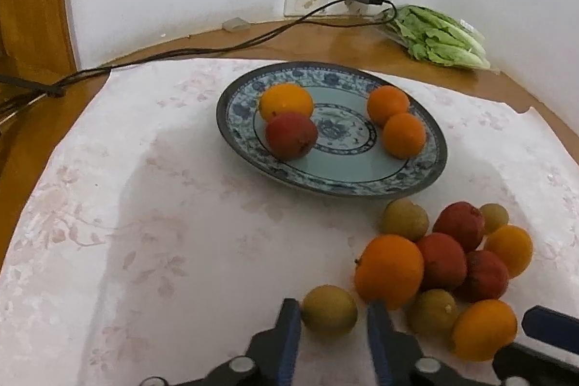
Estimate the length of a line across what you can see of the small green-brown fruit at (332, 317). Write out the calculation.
True size ≈ 2.4 cm
Opposite edges: (320, 286), (340, 336)
Apparent size = √((340 - 320)² + (336 - 286)²) = 54 px
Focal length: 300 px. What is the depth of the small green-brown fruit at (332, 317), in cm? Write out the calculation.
Depth = focal length · true size / apparent size = 300 · 2.4 / 54 = 13.3 cm
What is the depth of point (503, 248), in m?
0.158
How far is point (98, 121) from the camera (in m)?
0.183
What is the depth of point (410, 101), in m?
0.248
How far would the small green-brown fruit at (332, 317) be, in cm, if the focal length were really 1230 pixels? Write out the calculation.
Depth = focal length · true size / apparent size = 1230 · 2.4 / 54 = 54.7 cm
